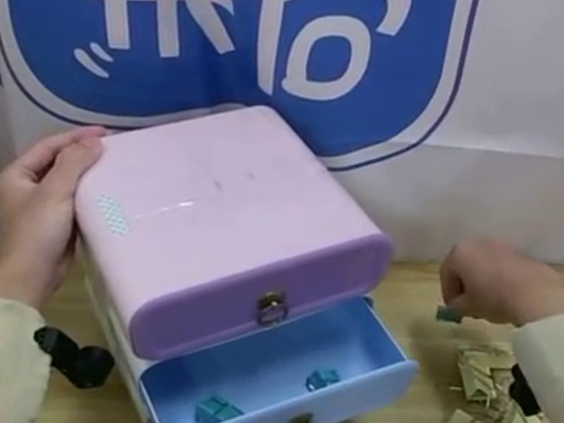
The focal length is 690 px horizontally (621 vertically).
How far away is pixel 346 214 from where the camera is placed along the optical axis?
1.697 ft

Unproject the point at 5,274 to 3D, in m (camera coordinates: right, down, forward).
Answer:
(-0.188, 0.048, 0.469)

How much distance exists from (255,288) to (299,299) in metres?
0.040

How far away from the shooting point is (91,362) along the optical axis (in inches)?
18.92

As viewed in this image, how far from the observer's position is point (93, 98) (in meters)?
0.631

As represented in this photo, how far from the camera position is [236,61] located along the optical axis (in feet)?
2.084

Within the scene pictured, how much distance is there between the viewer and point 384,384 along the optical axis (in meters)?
0.506

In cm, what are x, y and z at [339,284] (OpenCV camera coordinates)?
(4.1, 5.8, 49.6)

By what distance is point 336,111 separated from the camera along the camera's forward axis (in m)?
0.635

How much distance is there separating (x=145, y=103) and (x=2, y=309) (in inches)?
10.64

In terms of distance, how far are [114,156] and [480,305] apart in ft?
1.059

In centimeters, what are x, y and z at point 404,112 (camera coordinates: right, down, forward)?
(11.0, -9.8, 64.3)

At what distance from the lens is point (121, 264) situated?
459 millimetres

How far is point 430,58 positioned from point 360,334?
270 mm

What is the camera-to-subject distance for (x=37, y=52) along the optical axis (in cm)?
59.4

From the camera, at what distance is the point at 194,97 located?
2.135ft
